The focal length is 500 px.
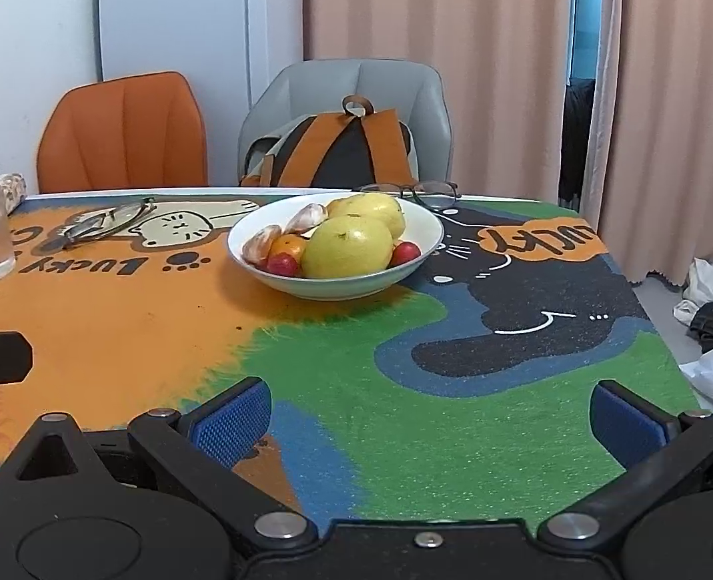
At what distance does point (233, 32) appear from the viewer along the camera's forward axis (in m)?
1.14

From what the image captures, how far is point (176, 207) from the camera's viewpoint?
2.161ft

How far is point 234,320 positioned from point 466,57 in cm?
143.0

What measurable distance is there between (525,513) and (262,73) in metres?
1.22

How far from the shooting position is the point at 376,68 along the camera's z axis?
1.02m

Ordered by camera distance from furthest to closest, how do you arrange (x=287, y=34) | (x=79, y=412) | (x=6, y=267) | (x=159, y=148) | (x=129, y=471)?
(x=287, y=34) → (x=159, y=148) → (x=6, y=267) → (x=79, y=412) → (x=129, y=471)

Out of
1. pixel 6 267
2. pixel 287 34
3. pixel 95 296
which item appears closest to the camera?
pixel 95 296

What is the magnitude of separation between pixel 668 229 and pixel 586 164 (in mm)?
450

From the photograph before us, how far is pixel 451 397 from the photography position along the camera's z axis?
0.32m

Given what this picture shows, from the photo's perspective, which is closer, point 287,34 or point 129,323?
point 129,323

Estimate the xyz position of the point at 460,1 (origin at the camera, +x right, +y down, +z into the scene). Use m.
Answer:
(0.317, -0.949, 1.413)

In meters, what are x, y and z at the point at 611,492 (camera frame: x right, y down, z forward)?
(0.034, 0.029, 0.058)

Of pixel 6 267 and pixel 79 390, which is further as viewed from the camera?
pixel 6 267

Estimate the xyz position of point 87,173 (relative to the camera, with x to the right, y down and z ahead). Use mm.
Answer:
(-720, -291, 1153)

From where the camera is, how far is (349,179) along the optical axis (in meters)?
0.89

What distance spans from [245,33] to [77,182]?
579 mm

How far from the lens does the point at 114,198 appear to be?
0.72 metres

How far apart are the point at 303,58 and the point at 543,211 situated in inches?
49.37

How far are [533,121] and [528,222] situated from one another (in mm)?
1170

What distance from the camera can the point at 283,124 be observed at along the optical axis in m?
1.03

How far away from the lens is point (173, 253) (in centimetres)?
52.8

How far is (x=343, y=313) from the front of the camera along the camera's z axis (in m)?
0.41
